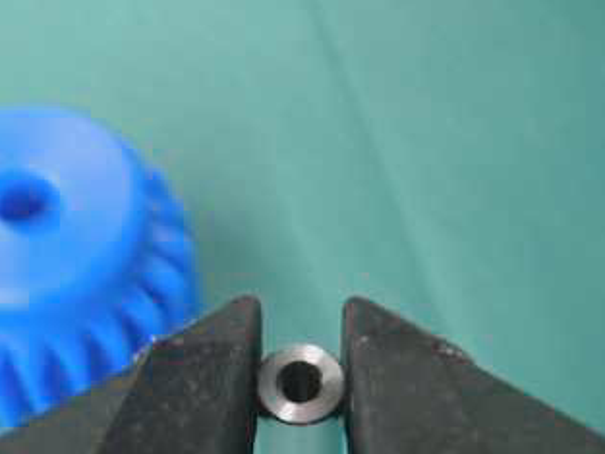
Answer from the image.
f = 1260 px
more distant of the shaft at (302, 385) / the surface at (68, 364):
surface at (68, 364)
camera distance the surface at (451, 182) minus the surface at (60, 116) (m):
0.044
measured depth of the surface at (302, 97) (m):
0.333
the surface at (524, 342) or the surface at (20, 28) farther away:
surface at (20, 28)
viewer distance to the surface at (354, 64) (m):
0.340
